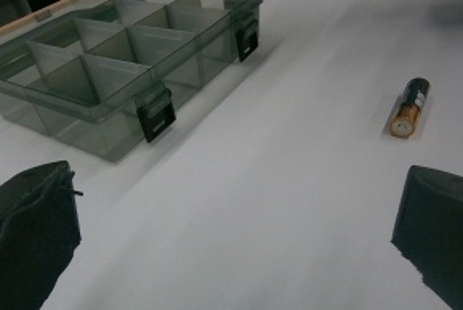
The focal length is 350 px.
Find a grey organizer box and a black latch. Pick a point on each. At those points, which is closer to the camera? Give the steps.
Grey organizer box: at (90, 76), depth ≈ 24.5 cm
Black latch: at (152, 100), depth ≈ 21.0 cm
Depths: 21.0 < 24.5
Closer to the camera: black latch
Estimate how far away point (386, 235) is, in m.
0.161
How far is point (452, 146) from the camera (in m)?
0.198
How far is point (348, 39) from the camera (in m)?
0.311
